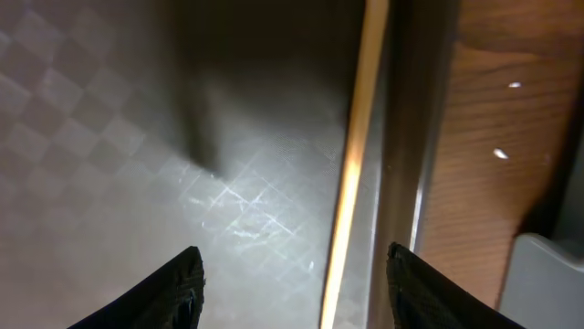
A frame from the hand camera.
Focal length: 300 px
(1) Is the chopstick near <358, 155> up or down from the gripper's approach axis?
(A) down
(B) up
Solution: (B)
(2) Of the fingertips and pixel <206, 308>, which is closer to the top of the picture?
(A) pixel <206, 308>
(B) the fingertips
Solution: (B)
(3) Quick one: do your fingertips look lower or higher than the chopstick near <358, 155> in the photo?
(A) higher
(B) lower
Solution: (B)
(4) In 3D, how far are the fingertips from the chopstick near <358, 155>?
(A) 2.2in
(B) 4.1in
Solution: (A)
